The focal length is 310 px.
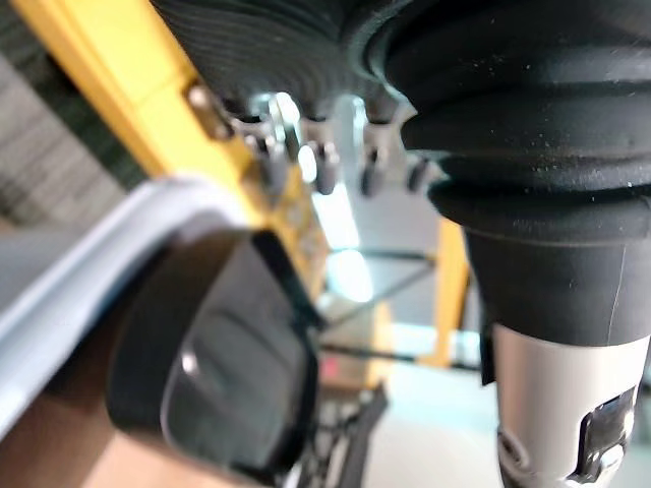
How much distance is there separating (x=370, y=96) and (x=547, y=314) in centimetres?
7.0

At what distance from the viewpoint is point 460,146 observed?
0.05 m

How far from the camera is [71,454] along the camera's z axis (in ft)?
0.37

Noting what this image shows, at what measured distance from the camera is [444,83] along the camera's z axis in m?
0.05

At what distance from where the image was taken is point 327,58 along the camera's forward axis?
0.07m

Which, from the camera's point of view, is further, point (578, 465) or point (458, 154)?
point (578, 465)

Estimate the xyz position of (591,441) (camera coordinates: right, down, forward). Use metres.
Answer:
(0.067, 0.049, 0.078)

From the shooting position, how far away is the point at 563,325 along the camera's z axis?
6.0cm

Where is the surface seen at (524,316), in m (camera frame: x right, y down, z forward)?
(0.040, 0.013, 0.065)

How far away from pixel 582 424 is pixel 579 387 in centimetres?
1.7

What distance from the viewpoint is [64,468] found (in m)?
0.11

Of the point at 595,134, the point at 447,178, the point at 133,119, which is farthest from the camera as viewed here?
the point at 133,119

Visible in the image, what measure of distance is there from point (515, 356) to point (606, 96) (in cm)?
5.7

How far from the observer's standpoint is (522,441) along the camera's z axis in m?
0.09

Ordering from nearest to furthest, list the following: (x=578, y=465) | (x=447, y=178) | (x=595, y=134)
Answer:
(x=595, y=134) < (x=447, y=178) < (x=578, y=465)

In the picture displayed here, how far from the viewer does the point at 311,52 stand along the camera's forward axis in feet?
0.24

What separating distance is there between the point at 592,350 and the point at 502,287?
0.066 ft

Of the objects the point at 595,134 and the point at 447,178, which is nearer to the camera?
the point at 595,134

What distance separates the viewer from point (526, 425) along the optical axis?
0.08 meters

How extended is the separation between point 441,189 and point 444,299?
0.63 meters

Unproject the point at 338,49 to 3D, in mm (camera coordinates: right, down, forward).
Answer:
(1, -47, 69)

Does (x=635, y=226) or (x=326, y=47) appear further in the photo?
(x=326, y=47)

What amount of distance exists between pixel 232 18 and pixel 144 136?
19.37 inches
